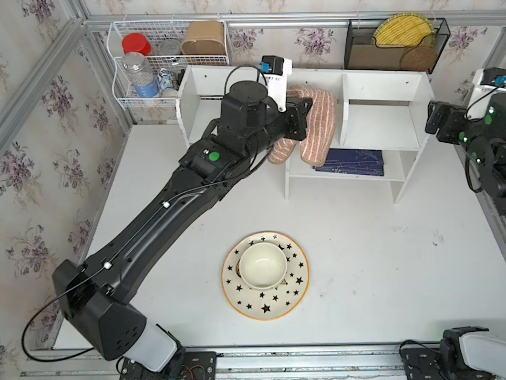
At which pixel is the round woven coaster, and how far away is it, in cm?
(421, 57), 98.7 cm
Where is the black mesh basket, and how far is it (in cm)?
(361, 54), 98.4 cm
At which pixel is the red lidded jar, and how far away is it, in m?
(136, 42), 0.934 m
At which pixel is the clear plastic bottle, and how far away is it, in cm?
(143, 81), 92.4 cm
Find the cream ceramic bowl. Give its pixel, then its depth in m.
(263, 265), 0.872 m
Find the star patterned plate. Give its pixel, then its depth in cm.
(281, 300), 83.0 cm
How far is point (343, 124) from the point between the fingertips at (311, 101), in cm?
13.0
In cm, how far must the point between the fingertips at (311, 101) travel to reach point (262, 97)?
20.2
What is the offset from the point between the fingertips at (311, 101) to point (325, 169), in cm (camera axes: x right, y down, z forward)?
5.6, 14.4, 24.4
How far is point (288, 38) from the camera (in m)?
1.05
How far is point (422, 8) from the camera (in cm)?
97.7
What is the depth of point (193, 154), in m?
0.51
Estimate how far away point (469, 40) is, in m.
1.05
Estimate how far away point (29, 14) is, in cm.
78.9
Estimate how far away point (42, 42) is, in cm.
83.1
